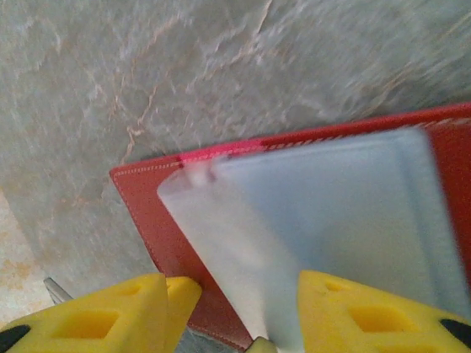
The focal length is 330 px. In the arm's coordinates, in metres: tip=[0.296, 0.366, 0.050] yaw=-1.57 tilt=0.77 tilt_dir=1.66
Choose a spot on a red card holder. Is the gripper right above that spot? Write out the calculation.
Red card holder: pixel (460, 130)
Spot straight below the gripper: (276, 246)
Gap right in the picture ≈ 0.036 m
Gap up in the picture ≈ 0.051 m
Picture right, in the arm's axes = (cos(yaw), sin(yaw)) = (cos(-1.57), sin(-1.57)) = (0.001, -1.000)
Picture up, in the arm's axes = (-sin(yaw), cos(yaw)) = (1.000, 0.001)
Move = gap right × picture right + gap up × picture up = 0.036 × (0.001, -1.000) + 0.051 × (1.000, 0.001) = (0.051, -0.036) m
Goal = tip + move = (0.296, 0.366) + (0.051, -0.036) = (0.347, 0.330) m
Length of the move = √(0.051² + (-0.036)²) = 0.062 m
Lined up (within 0.02 m)? 0.062 ≥ 0.02, so no
